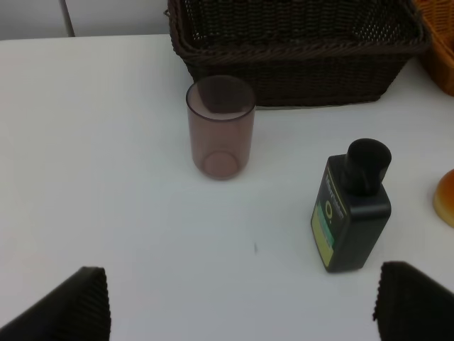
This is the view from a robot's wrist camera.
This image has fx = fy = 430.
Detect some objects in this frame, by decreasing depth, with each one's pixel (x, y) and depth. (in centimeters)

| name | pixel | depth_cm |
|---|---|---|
| dark brown wicker basket | [291, 52] | 46.3 |
| translucent brown cup | [221, 109] | 44.0 |
| black bottle | [352, 209] | 33.1 |

